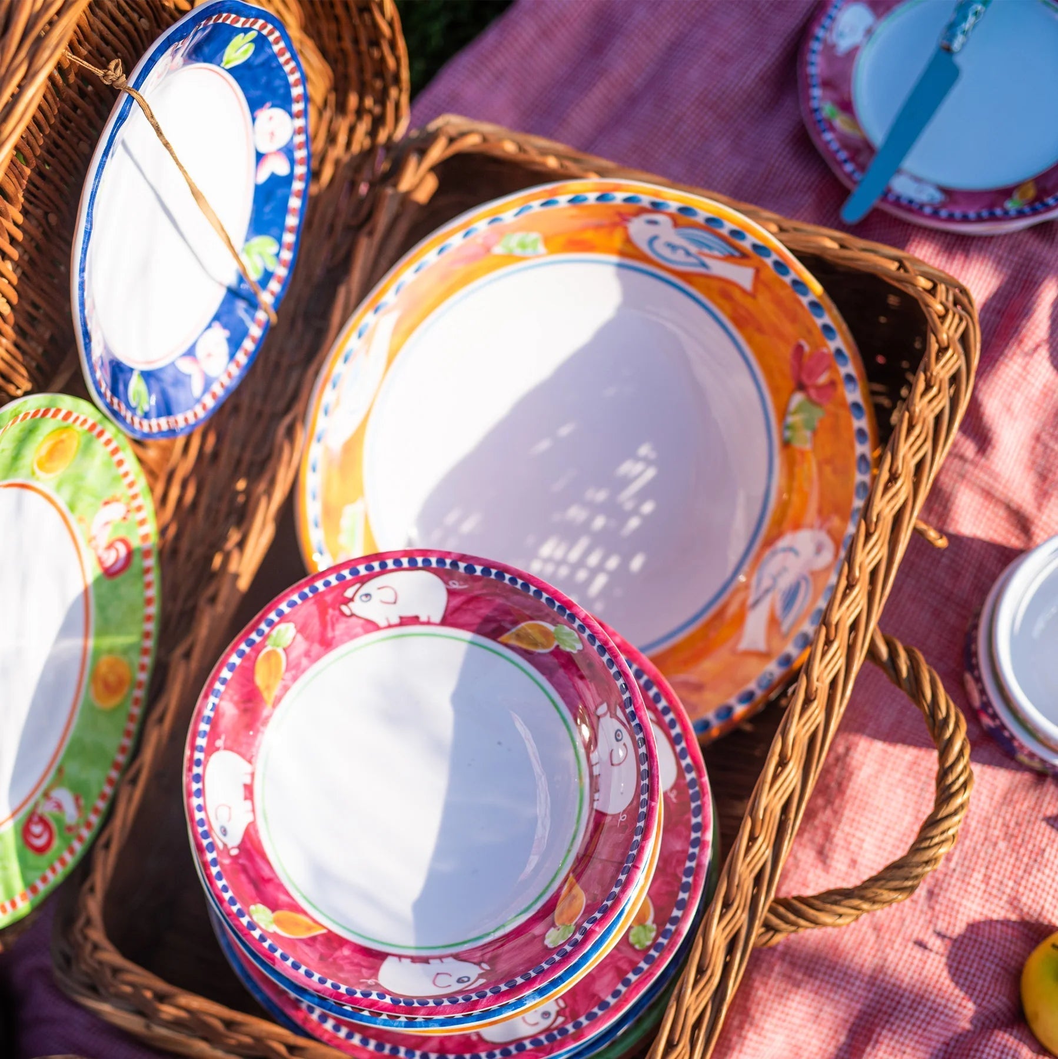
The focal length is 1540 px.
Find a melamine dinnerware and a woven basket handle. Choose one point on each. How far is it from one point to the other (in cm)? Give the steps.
Melamine dinnerware: at (607, 426), depth ≈ 90.8 cm
Woven basket handle: at (933, 826), depth ≈ 76.9 cm
Offset in the image plane ≈ 26.1 cm
Depth offset = 90.8 - 76.9 = 13.9 cm
Distance = sqrt(offset in the image plane^2 + depth offset^2) = sqrt(26.1^2 + 13.9^2) = 29.6 cm
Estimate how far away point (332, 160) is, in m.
0.915
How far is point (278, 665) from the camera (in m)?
0.780
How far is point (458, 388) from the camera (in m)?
0.903
